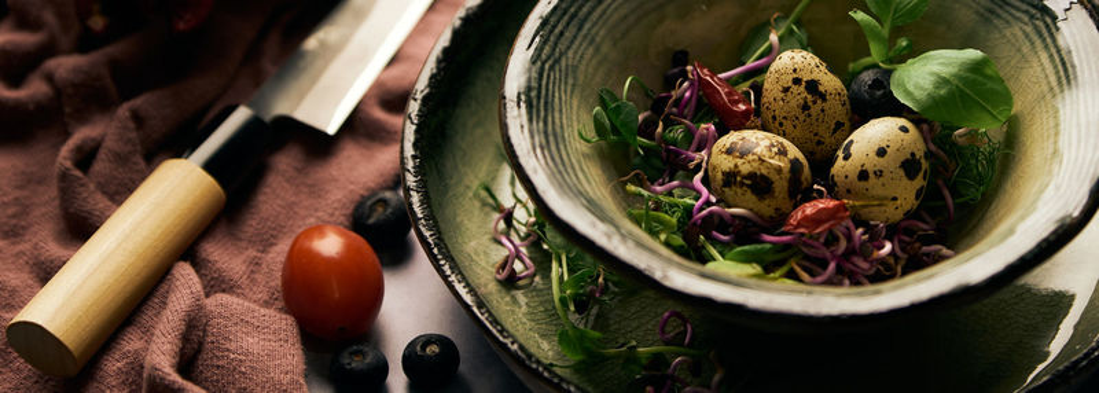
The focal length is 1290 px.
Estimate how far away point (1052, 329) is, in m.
0.338
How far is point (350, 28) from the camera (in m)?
0.449
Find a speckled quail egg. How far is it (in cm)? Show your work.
Location: (805, 105)
Opposite edges: (779, 55), (831, 155)
Apparent size = √((831 - 779)² + (155 - 55)²) = 113 px
True size ≈ 3.1 cm
Depth = focal length · true size / apparent size = 1290 · 3.1 / 113 = 35.4 cm
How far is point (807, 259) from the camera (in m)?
0.338
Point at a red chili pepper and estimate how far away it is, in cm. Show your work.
Location: (816, 216)
Opposite edges: (782, 227), (846, 208)
Apparent size = √((846 - 782)² + (227 - 208)²) = 67 px
True size ≈ 1.7 cm
Depth = focal length · true size / apparent size = 1290 · 1.7 / 67 = 32.7 cm
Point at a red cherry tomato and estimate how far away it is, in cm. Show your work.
Location: (333, 282)
Opposite edges: (316, 226), (349, 337)
Apparent size = √((349 - 316)² + (337 - 226)²) = 116 px
True size ≈ 3.6 cm
Depth = focal length · true size / apparent size = 1290 · 3.6 / 116 = 40.0 cm
